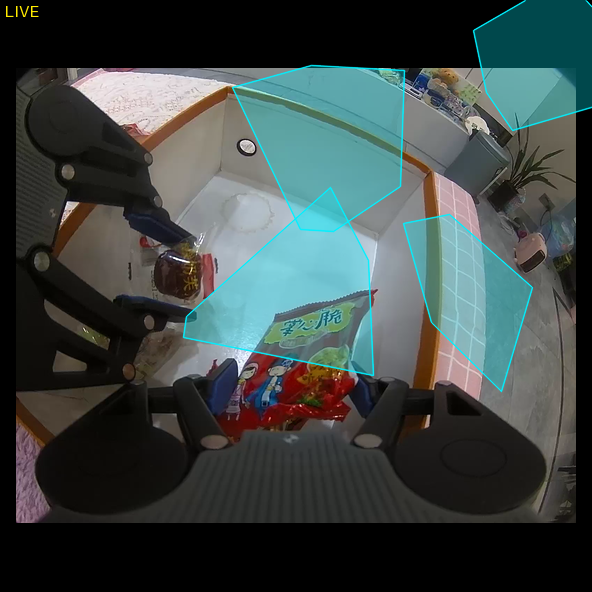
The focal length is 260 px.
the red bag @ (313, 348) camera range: 13.0cm
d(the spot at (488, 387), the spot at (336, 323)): 104.5cm
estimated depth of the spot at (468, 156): 103.9cm
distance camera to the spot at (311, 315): 14.6cm
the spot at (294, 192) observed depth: 28.0cm
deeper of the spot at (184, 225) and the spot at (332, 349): the spot at (184, 225)
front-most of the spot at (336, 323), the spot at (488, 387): the spot at (336, 323)
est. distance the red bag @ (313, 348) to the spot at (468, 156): 156.6cm
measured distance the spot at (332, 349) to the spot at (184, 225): 20.4cm
